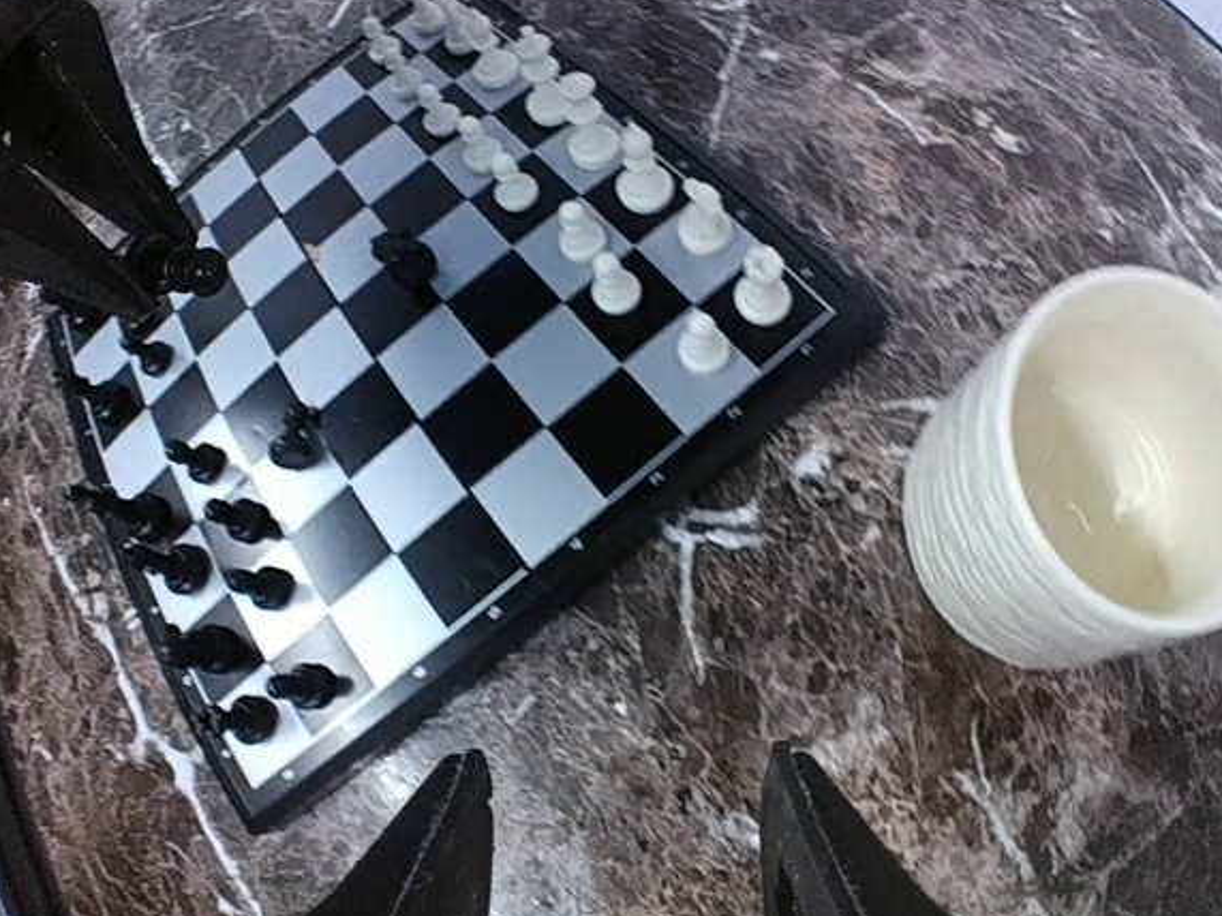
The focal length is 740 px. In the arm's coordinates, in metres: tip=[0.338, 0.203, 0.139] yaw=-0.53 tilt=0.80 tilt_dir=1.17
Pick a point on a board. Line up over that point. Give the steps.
Board: at (518, 431)
Spot straight below the gripper: (682, 724)
Error right in the picture ≈ -0.050 m
Error up in the picture ≈ 0.093 m
Picture right, in the arm's axes = (cos(yaw), sin(yaw)) = (cos(-0.53), sin(-0.53)) = (0.863, -0.506)
Picture up, in the arm's axes = (-sin(yaw), cos(yaw)) = (0.506, 0.863)
Move = error right × picture right + error up × picture up = -0.050 × (0.863, -0.506) + 0.093 × (0.506, 0.863) = (0.004, 0.106) m
Target = tip + move = (0.338, 0.203) + (0.004, 0.106) = (0.342, 0.309) m
Length of the move = √(0.004² + 0.106²) = 0.106 m
Lined up already (within 0.02 m)? 0.106 ≥ 0.02, so no
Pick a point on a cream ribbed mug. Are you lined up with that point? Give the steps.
Cream ribbed mug: at (1107, 484)
Spot straight below the gripper: (682, 724)
Error right in the picture ≈ 0.142 m
Error up in the picture ≈ 0.066 m
Picture right, in the arm's axes = (cos(yaw), sin(yaw)) = (cos(-0.53), sin(-0.53)) = (0.863, -0.506)
Picture up, in the arm's axes = (-sin(yaw), cos(yaw)) = (0.506, 0.863)
Move = error right × picture right + error up × picture up = 0.142 × (0.863, -0.506) + 0.066 × (0.506, 0.863) = (0.156, -0.015) m
Target = tip + move = (0.338, 0.203) + (0.156, -0.015) = (0.494, 0.188) m
Length of the move = √(0.156² + (-0.015)²) = 0.157 m
Lined up (within 0.02 m)? 0.157 ≥ 0.02, so no
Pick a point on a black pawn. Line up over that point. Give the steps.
Black pawn: at (204, 459)
Spot straight below the gripper: (682, 724)
Error right in the picture ≈ -0.174 m
Error up in the picture ≈ 0.086 m
Picture right, in the arm's axes = (cos(yaw), sin(yaw)) = (cos(-0.53), sin(-0.53)) = (0.863, -0.506)
Picture up, in the arm's axes = (-sin(yaw), cos(yaw)) = (0.506, 0.863)
Move = error right × picture right + error up × picture up = -0.174 × (0.863, -0.506) + 0.086 × (0.506, 0.863) = (-0.107, 0.162) m
Target = tip + move = (0.338, 0.203) + (-0.107, 0.162) = (0.231, 0.365) m
Length of the move = √((-0.107)² + 0.162²) = 0.194 m
Lined up already (within 0.02 m)? 0.194 ≥ 0.02, so no
